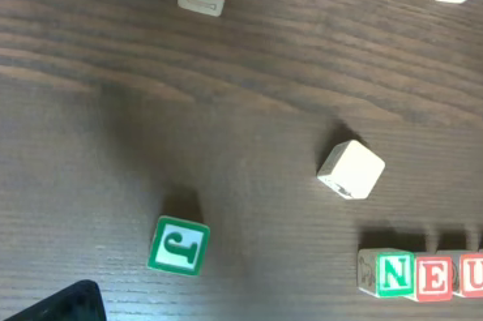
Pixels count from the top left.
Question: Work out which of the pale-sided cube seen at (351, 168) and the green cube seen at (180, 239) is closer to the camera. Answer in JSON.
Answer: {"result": "green cube"}

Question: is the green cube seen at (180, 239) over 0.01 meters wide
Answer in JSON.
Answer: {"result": true}

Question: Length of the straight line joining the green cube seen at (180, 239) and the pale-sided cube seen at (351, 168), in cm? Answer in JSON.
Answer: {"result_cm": 11.8}

